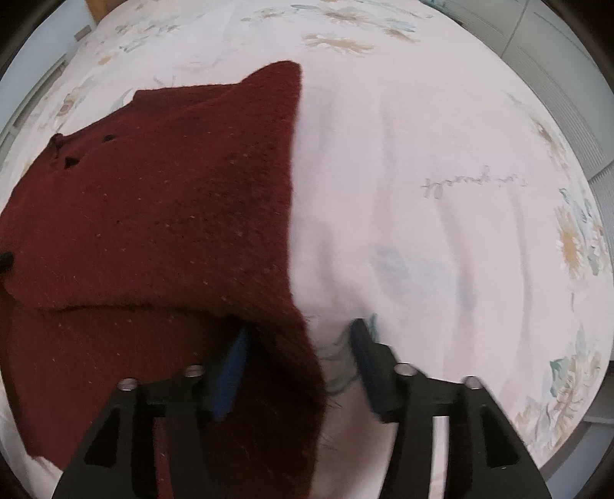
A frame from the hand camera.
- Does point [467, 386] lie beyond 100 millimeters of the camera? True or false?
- false
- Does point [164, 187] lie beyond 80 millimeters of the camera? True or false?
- true
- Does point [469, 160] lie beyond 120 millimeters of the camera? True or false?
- true
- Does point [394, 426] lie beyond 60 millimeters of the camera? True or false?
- true
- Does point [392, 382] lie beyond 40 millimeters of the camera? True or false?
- true
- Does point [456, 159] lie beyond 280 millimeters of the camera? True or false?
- false
